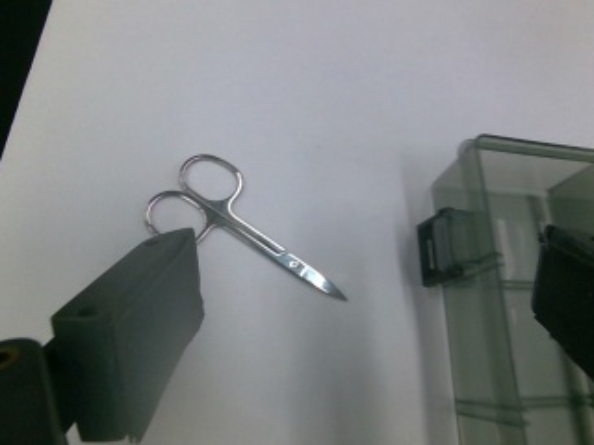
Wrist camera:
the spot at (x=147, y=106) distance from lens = 18.0 cm.
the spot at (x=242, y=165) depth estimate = 17.6 cm.
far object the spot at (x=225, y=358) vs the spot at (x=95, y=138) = The spot at (x=95, y=138).
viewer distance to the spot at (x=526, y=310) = 16.9 cm.
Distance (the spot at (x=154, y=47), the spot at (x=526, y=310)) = 20.6 cm.
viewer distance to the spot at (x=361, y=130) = 19.0 cm.
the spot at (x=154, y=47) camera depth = 19.1 cm.
